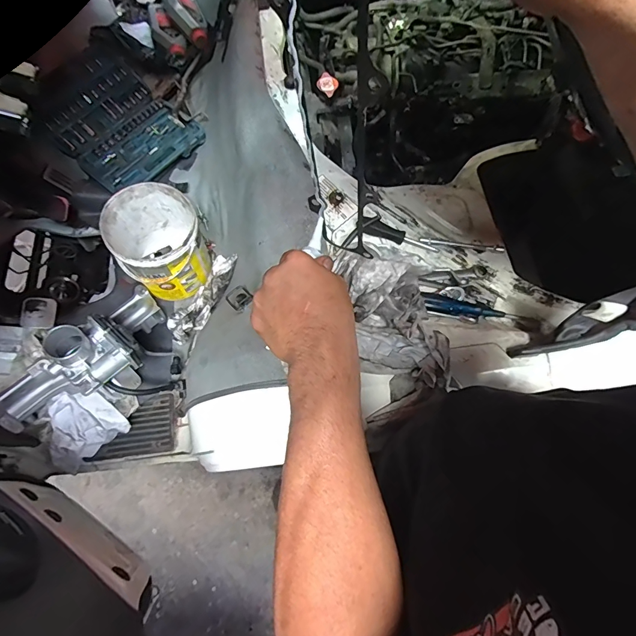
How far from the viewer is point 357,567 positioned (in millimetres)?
241

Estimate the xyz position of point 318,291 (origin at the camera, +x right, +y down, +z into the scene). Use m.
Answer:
(0.000, -0.022, 0.314)

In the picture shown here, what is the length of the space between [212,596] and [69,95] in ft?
4.772

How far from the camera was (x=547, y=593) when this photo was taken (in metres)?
0.171

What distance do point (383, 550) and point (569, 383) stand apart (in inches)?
16.64

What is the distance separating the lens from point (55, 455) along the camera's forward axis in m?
0.756

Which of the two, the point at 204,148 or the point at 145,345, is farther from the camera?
the point at 204,148

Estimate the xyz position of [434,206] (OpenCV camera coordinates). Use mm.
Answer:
(210, -201, 692)

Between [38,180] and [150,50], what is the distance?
617 mm

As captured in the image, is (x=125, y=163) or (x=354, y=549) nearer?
(x=354, y=549)

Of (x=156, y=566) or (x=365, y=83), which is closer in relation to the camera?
(x=365, y=83)

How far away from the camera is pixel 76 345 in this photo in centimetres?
66.8

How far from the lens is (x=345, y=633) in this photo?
0.220 m

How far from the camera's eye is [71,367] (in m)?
0.661

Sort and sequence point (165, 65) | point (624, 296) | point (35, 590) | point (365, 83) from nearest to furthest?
point (35, 590) → point (624, 296) → point (365, 83) → point (165, 65)

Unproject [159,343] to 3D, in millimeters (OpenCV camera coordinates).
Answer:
(-352, 57, 854)

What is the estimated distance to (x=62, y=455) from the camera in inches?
29.84

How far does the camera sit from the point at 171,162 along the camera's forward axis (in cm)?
93.2

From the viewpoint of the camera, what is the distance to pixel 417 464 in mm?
329

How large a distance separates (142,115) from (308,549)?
110.2cm

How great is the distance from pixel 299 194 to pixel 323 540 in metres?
0.587

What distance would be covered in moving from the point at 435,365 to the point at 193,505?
3.539 ft

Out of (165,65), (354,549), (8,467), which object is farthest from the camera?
(165,65)
